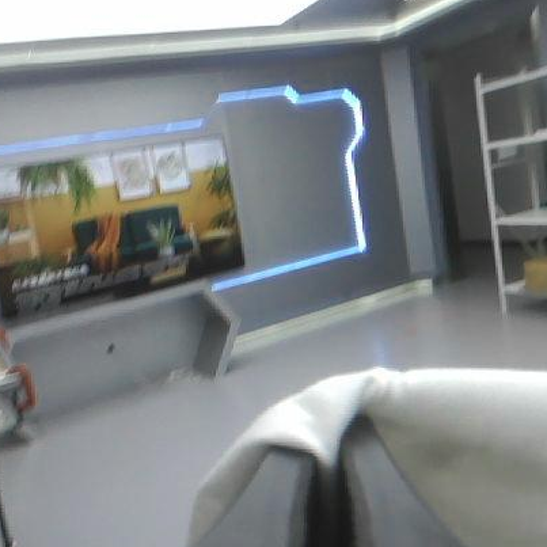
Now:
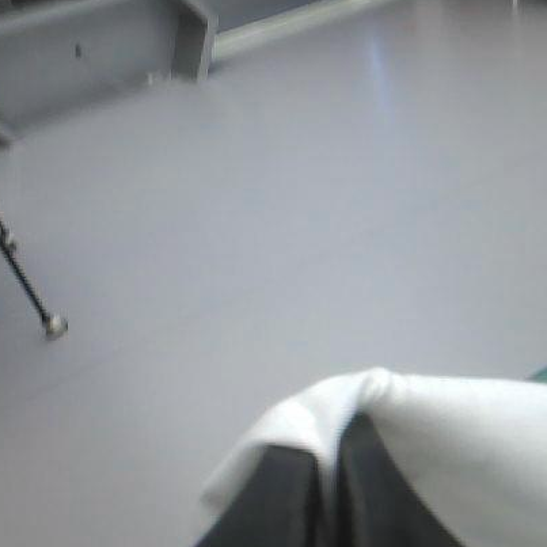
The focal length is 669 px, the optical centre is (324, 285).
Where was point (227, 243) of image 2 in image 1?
hidden
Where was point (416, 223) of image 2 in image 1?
hidden
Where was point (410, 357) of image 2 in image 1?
out of view
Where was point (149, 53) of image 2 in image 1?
[175, 351]
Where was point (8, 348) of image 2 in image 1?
out of view
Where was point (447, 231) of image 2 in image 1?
hidden
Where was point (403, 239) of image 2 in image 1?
hidden
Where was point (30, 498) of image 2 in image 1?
out of view
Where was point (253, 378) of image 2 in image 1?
out of view
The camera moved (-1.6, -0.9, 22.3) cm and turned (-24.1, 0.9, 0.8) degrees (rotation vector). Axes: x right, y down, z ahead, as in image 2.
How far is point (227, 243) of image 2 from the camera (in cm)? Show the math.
Same point in image 1: hidden, so can't triangulate
Depth ≈ 259.4 cm
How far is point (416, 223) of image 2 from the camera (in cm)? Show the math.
Same point in image 1: hidden, so can't triangulate
Depth ≈ 243.9 cm
